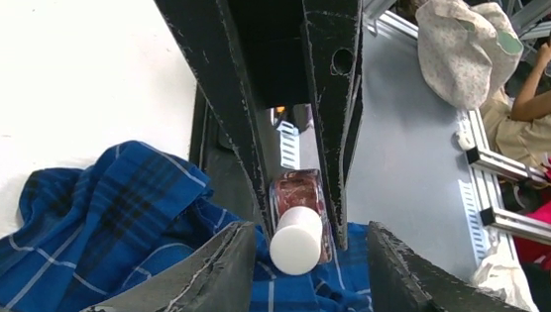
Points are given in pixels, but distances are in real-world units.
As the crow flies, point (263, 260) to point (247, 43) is 23.8 cm.
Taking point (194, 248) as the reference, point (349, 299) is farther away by 6.6 cm.
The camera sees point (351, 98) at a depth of 16.7 cm.
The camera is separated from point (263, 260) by 37.5 cm.
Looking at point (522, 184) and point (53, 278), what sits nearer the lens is point (53, 278).
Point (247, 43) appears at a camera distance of 18.2 cm.
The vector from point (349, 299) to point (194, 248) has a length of 18.4 cm.
